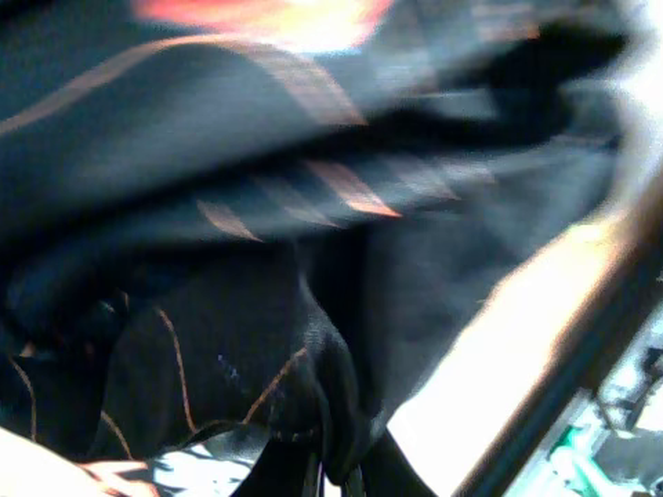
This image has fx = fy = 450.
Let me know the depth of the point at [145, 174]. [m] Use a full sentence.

The depth of the point at [145, 174] is 0.119 meters.

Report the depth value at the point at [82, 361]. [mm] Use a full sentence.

The estimated depth of the point at [82, 361] from the camera is 121 millimeters.

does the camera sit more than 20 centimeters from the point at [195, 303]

Nope.

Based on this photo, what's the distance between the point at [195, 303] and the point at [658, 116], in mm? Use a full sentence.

The vector from the point at [195, 303] to the point at [658, 116] has a length of 274 millimeters.

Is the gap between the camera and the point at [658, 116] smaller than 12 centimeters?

Nope.

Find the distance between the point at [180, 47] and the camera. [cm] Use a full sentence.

Relative to the camera, the point at [180, 47] sits at a depth of 11.6 centimeters.

